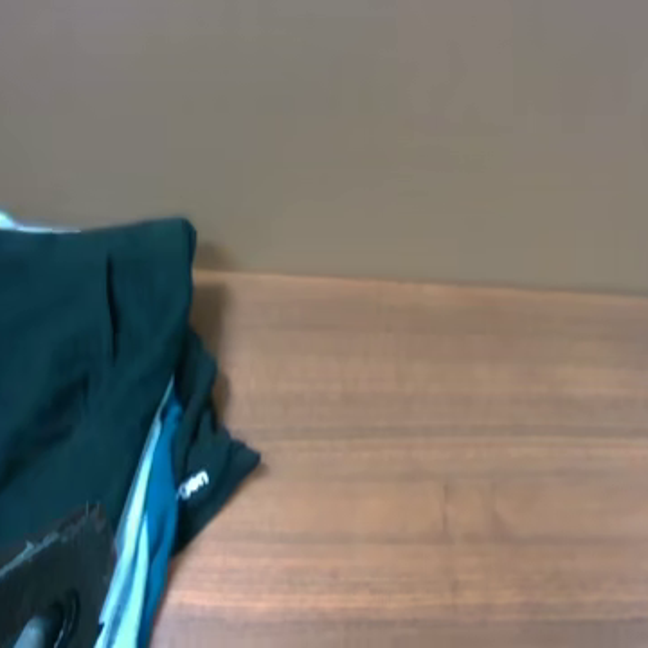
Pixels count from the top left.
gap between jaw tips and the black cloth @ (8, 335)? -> 42.0 centimeters
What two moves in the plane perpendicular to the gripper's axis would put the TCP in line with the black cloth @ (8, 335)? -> 27.7 centimeters to the left / 11.5 centimeters down
